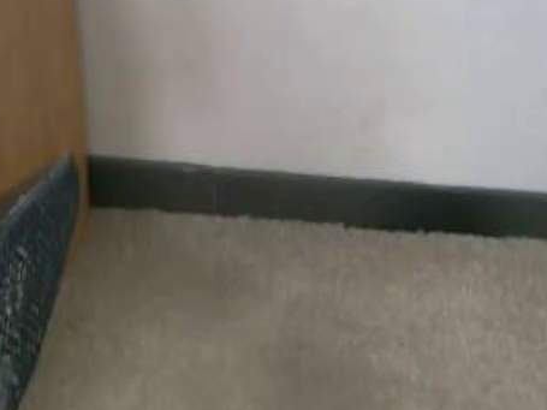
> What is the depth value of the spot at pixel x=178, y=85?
About 67.6 cm.
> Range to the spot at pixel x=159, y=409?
About 53.9 cm.
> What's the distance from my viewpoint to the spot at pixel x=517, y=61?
About 65.2 cm.
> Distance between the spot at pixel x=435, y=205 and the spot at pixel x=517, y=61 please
About 15.8 cm.
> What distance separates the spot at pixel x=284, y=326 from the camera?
About 61.7 cm.
